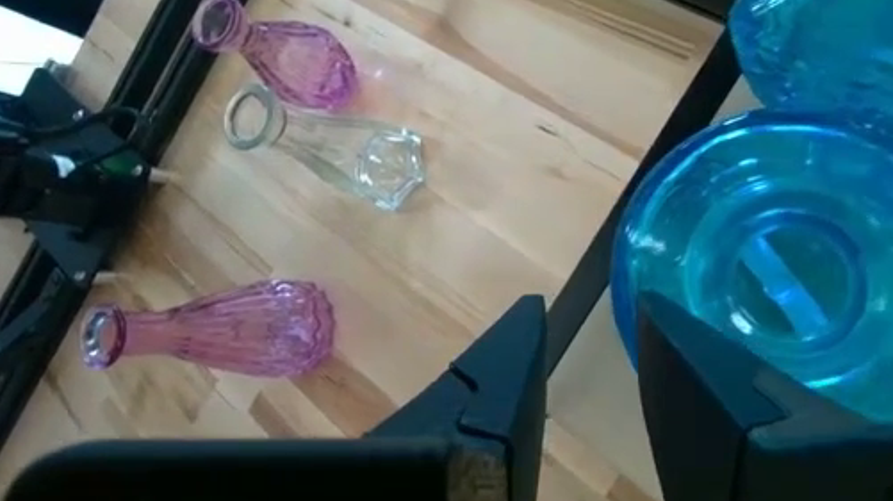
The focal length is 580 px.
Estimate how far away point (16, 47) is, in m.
0.737
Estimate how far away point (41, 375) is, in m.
0.531
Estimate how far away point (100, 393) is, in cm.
50.2
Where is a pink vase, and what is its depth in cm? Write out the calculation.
Pixel: (257, 330)
Opposite edges: (82, 328), (332, 328)
Size in the image = 332 - 82 = 250 px
Physical size ≈ 14.7 cm
Depth = focal length * physical size / size in the image = 580 * 14.7 / 250 = 34.1 cm
